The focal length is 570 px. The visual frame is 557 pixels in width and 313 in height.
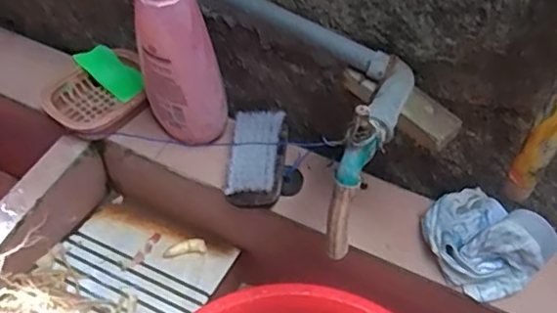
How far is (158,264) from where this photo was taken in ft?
2.33

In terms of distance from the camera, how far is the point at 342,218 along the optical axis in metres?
0.47

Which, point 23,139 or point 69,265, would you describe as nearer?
point 69,265

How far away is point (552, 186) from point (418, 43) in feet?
0.69

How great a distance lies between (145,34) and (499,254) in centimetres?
41.4

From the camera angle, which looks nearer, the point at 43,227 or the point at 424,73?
the point at 424,73

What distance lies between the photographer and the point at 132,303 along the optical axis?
2.154 ft

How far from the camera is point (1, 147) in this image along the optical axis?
2.833ft

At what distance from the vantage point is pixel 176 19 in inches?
21.24

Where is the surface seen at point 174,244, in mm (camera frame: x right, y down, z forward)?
(-132, 111, 729)

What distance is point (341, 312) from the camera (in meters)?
0.66

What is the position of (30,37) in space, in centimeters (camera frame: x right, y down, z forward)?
(-36.0, -17.2, 83.2)

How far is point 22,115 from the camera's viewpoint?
2.510ft

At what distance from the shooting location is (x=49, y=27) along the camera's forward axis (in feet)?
2.63

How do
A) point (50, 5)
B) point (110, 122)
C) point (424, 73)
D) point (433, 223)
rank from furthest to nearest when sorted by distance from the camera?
1. point (50, 5)
2. point (110, 122)
3. point (433, 223)
4. point (424, 73)

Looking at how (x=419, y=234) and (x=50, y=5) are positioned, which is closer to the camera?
(x=419, y=234)

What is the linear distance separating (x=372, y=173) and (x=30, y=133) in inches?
18.54

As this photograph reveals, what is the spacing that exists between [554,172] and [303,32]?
29.2 centimetres

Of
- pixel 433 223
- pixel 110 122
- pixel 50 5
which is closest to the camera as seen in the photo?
pixel 433 223

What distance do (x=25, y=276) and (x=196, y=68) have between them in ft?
1.05

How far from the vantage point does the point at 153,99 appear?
2.139ft

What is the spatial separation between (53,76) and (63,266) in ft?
0.78

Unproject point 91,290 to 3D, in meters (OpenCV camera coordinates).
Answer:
(-0.220, 0.158, 0.673)
